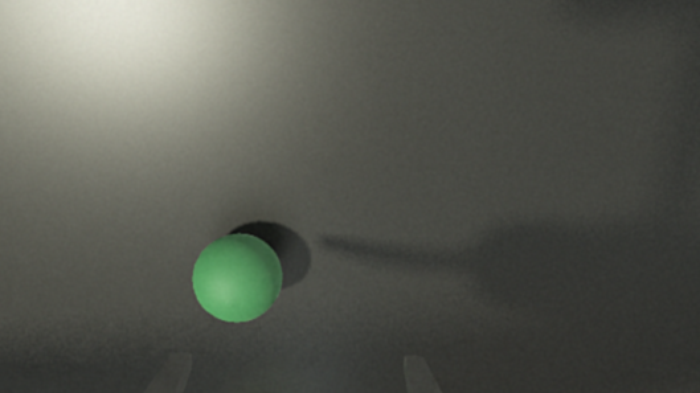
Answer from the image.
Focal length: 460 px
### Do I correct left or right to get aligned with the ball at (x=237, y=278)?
Pretty sure it's left.

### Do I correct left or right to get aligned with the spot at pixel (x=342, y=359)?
Pretty sure it's right.

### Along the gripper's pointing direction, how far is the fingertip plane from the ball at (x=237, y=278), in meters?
About 0.052 m, forward only.

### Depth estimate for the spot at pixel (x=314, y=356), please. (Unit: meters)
About 0.278 m from the camera.

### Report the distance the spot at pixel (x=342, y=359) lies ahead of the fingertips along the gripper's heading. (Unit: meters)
Something like 0.088 m.

